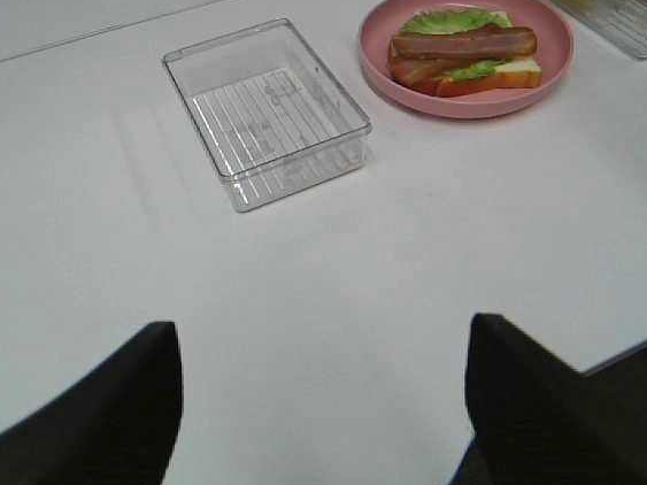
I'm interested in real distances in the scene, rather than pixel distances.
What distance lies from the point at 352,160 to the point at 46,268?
0.860 ft

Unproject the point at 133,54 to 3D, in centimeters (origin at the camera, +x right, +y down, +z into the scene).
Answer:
(-21.2, -21.0, 62.5)

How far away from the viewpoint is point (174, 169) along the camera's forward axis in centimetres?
51.1

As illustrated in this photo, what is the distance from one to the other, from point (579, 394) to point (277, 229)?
15.12 inches

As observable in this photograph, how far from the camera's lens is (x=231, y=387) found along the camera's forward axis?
0.382 metres

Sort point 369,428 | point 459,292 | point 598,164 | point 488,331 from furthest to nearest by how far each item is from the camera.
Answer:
1. point 598,164
2. point 459,292
3. point 369,428
4. point 488,331

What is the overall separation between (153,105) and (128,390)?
523 millimetres

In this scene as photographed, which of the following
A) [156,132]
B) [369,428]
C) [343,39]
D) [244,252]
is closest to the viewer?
[369,428]

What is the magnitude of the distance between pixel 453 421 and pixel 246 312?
159 mm

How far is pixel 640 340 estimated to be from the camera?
38.8 cm

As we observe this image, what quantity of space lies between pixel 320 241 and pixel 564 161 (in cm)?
22.5

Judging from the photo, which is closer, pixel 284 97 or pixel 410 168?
pixel 410 168

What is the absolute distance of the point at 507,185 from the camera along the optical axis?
477mm

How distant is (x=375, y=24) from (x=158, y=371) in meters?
0.565

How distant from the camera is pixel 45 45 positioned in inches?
25.44

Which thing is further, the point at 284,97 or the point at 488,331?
the point at 284,97

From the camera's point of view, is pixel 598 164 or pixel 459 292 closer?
pixel 459 292

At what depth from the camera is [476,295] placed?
1.356ft

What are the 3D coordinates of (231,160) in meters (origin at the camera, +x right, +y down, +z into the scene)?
(-0.084, -0.075, 0.514)

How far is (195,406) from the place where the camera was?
0.376 m

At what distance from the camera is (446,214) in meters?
0.462

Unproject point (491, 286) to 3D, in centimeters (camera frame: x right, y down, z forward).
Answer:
(12.2, 3.2, 41.7)

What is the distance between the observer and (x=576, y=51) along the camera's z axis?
1.913 feet
